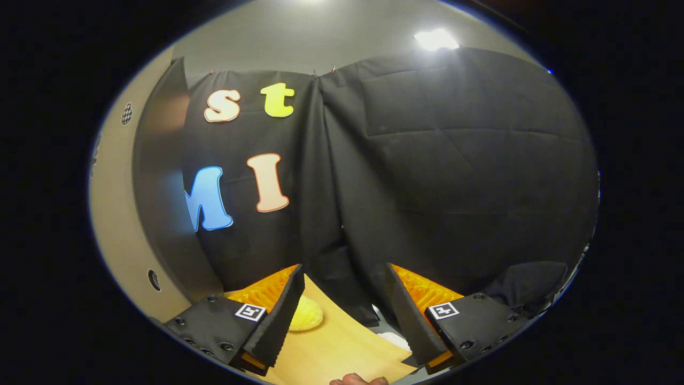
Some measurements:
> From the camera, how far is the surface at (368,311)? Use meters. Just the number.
0.823
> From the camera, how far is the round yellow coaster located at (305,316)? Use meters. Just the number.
0.377
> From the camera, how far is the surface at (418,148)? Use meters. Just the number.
0.580
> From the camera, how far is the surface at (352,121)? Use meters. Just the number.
0.730
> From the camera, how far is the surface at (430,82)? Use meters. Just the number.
0.503
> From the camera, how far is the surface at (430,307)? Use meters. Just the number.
0.065
